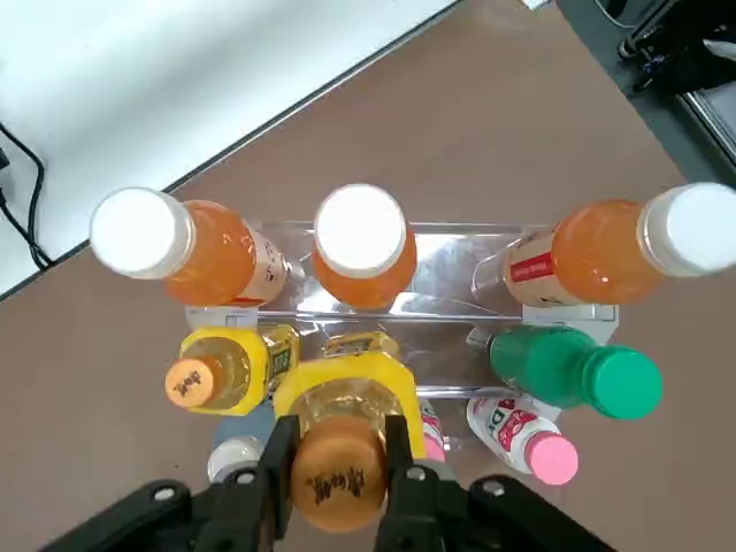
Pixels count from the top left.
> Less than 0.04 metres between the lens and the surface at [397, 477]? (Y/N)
N
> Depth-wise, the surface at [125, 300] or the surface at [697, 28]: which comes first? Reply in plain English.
That would be the surface at [125, 300].
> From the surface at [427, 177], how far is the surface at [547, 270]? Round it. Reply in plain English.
roughly 0.33 metres
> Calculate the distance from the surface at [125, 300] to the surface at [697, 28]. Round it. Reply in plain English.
roughly 1.48 metres
